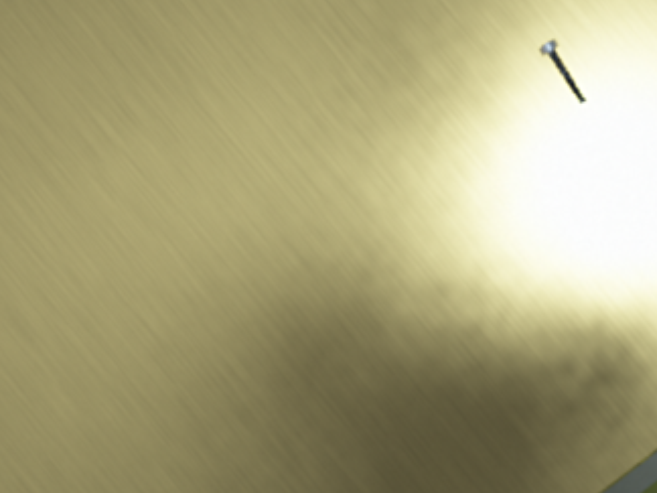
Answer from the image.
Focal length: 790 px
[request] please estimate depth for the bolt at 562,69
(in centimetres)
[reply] About 36.1 centimetres.
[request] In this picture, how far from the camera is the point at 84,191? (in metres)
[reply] About 0.448 metres.
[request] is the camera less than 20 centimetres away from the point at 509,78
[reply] No.
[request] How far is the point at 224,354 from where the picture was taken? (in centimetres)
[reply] About 43.5 centimetres.
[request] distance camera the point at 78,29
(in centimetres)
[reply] About 43.9 centimetres.
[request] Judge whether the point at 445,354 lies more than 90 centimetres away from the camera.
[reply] No.
